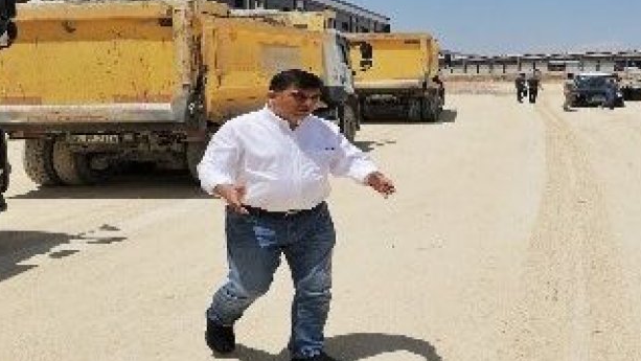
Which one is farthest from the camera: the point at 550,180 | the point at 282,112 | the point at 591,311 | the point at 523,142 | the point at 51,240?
the point at 523,142

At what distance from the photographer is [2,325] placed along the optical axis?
5430 millimetres

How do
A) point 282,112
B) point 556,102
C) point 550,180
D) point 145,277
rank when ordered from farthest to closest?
point 556,102 > point 550,180 > point 145,277 > point 282,112

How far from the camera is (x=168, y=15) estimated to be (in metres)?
10.1

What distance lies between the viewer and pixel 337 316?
17.6ft

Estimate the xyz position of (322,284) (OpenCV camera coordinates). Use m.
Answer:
(0.02, 0.52, 4.28)

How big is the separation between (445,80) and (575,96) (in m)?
36.7

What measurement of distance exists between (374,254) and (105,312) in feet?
7.56

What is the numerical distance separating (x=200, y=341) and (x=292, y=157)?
1.45 m

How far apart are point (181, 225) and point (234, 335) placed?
3777 mm

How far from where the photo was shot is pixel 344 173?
426 centimetres

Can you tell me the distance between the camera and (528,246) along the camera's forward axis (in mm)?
7137

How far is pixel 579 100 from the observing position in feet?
107

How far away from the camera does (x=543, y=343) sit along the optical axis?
4.69 metres

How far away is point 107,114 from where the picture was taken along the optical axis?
10292 mm

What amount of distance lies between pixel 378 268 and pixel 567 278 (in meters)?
1.46

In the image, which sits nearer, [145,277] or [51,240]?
[145,277]

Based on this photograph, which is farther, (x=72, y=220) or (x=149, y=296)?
(x=72, y=220)

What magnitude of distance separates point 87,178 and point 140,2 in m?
2.75

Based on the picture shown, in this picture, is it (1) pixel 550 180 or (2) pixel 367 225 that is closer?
(2) pixel 367 225

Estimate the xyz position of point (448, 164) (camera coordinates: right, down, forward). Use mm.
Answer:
(2054, -251, 13287)

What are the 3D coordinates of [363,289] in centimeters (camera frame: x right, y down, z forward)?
(31, 77, 598)

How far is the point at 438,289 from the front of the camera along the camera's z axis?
19.4 feet
